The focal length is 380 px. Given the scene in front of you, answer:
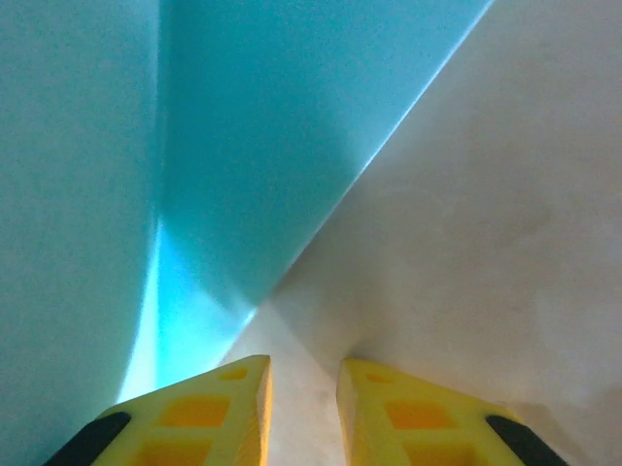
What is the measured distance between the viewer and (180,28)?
0.085 m

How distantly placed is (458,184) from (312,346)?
0.175 feet

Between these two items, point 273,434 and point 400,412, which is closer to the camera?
point 400,412

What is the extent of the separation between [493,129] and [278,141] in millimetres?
42

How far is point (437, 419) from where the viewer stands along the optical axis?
0.068m

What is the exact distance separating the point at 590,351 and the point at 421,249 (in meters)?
0.031

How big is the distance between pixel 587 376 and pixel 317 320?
2.09 inches

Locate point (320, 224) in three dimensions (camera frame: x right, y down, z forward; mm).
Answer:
(3, -3, 84)

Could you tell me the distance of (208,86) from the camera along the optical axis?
8.6cm

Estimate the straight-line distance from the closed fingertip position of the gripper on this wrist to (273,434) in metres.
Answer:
0.036

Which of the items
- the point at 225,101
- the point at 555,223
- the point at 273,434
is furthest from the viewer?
the point at 273,434

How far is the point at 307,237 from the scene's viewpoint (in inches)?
3.41

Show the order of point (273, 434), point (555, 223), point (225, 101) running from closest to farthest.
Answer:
point (555, 223), point (225, 101), point (273, 434)

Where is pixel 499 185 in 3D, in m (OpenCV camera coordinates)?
(0.032, -0.008, 0.062)

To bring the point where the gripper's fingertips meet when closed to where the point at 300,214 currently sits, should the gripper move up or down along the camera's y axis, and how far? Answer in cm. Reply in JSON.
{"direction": "up", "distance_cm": 3.9}

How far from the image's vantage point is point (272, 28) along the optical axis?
2.93 inches

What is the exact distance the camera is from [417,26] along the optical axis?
2.42 inches

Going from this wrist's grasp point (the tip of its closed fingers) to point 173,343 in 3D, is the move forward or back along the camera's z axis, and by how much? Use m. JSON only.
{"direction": "forward", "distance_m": 0.024}

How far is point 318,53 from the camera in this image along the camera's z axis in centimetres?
7.2

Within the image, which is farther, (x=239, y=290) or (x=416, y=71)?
(x=239, y=290)

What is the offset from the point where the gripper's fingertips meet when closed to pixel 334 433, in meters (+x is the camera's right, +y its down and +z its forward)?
(0.007, 0.018, 0.007)

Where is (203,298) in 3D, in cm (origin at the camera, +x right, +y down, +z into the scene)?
(-2.9, 1.8, 10.9)

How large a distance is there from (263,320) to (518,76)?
0.079m

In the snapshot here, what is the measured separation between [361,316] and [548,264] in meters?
0.038

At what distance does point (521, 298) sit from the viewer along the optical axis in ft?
0.213

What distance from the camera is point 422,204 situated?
7.0 centimetres
